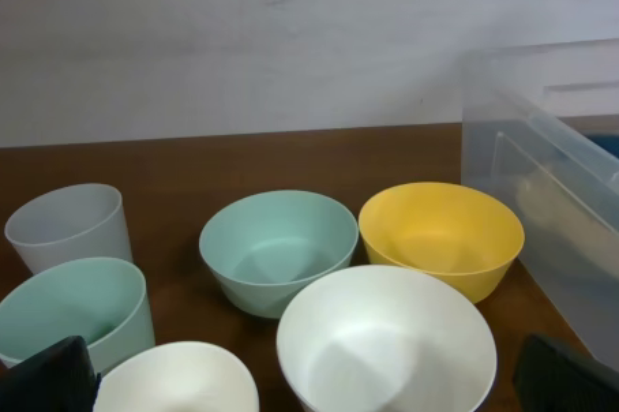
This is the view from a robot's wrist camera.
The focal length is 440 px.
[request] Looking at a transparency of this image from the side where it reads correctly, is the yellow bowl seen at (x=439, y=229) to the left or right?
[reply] Right.
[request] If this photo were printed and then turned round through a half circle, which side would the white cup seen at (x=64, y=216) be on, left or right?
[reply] Right.
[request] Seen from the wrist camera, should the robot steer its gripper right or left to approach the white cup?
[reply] Left.
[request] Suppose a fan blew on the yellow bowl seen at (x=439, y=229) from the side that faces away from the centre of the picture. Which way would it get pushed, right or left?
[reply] Left.
